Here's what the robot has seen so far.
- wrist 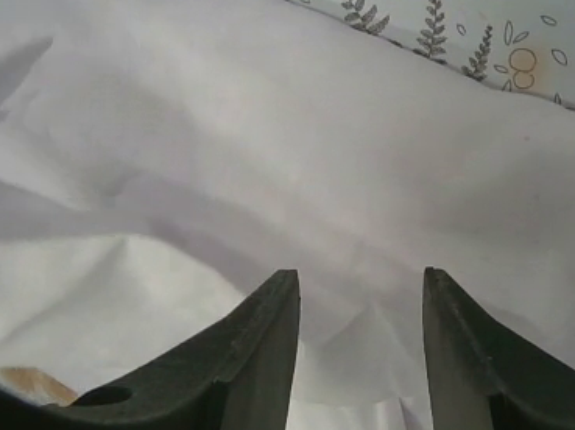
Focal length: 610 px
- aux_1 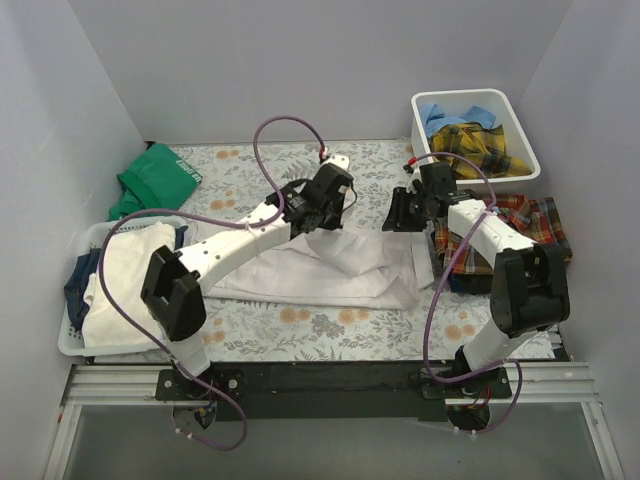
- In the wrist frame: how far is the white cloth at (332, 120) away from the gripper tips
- The gap is 9.7 cm.
